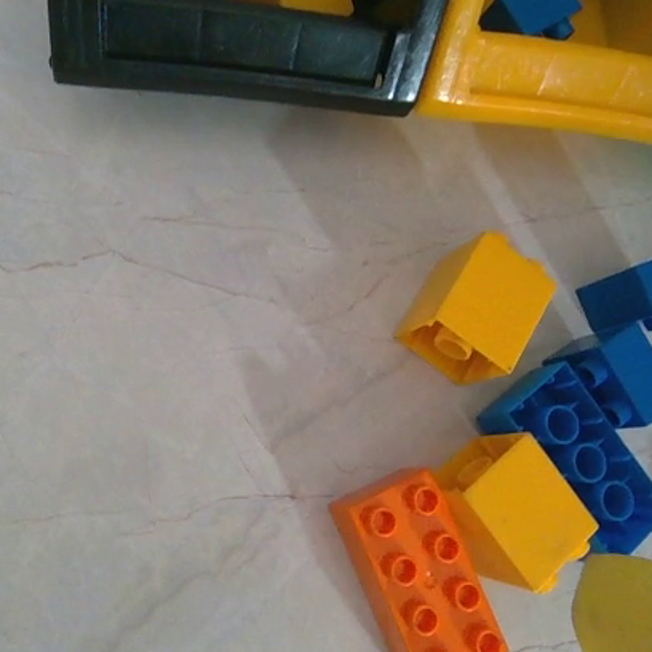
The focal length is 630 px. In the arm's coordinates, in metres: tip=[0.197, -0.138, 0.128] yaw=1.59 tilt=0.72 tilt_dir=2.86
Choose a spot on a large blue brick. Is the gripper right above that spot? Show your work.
Large blue brick: pixel (584, 449)
Spot straight below the gripper: (169, 541)
Error right in the picture ≈ 0.140 m
Error up in the picture ≈ 0.028 m
Picture right, in the arm's axes = (cos(yaw), sin(yaw)) = (cos(1.59), sin(1.59)) = (-0.019, 1.000)
Picture up, in the arm's axes = (-sin(yaw), cos(yaw)) = (-1.000, -0.019)
Move = error right × picture right + error up × picture up = 0.140 × (-0.019, 1.000) + 0.028 × (-1.000, -0.019) = (-0.031, 0.139) m
Goal = tip + move = (0.197, -0.138) + (-0.031, 0.139) = (0.166, 0.001) m
Distance to move = √((-0.031)² + 0.139²) = 0.142 m
Lined up (within 0.02 m)? 0.142 ≥ 0.02, so no
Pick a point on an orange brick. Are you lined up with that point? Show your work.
Orange brick: pixel (424, 579)
Spot straight below the gripper: (169, 541)
Error right in the picture ≈ 0.077 m
Error up in the picture ≈ -0.012 m
Picture right, in the arm's axes = (cos(yaw), sin(yaw)) = (cos(1.59), sin(1.59)) = (-0.019, 1.000)
Picture up, in the arm's axes = (-sin(yaw), cos(yaw)) = (-1.000, -0.019)
Move = error right × picture right + error up × picture up = 0.077 × (-0.019, 1.000) + (-0.012) × (-1.000, -0.019) = (0.011, 0.077) m
Goal = tip + move = (0.197, -0.138) + (0.011, 0.077) = (0.208, -0.061) m
Distance to move = √(0.011² + 0.077²) = 0.078 m
Lined up (within 0.02 m)? 0.078 ≥ 0.02, so no
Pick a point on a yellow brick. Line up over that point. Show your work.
Yellow brick: pixel (520, 510)
Spot straight below the gripper: (169, 541)
Error right in the picture ≈ 0.104 m
Error up in the picture ≈ 0.008 m
Picture right, in the arm's axes = (cos(yaw), sin(yaw)) = (cos(1.59), sin(1.59)) = (-0.019, 1.000)
Picture up, in the arm's axes = (-sin(yaw), cos(yaw)) = (-1.000, -0.019)
Move = error right × picture right + error up × picture up = 0.104 × (-0.019, 1.000) + 0.008 × (-1.000, -0.019) = (-0.010, 0.104) m
Goal = tip + move = (0.197, -0.138) + (-0.010, 0.104) = (0.187, -0.034) m
Distance to move = √((-0.010)² + 0.104²) = 0.104 m
Lined up to begin with (within 0.02 m)? 0.104 ≥ 0.02, so no
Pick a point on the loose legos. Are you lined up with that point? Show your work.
Loose legos: pixel (475, 307)
Spot straight below the gripper: (169, 541)
Error right in the picture ≈ 0.093 m
Error up in the picture ≈ 0.073 m
Picture right, in the arm's axes = (cos(yaw), sin(yaw)) = (cos(1.59), sin(1.59)) = (-0.019, 1.000)
Picture up, in the arm's axes = (-sin(yaw), cos(yaw)) = (-1.000, -0.019)
Move = error right × picture right + error up × picture up = 0.093 × (-0.019, 1.000) + 0.073 × (-1.000, -0.019) = (-0.075, 0.092) m
Goal = tip + move = (0.197, -0.138) + (-0.075, 0.092) = (0.122, -0.046) m
Distance to move = √((-0.075)² + 0.092²) = 0.119 m
Lined up (within 0.02 m)? 0.119 ≥ 0.02, so no
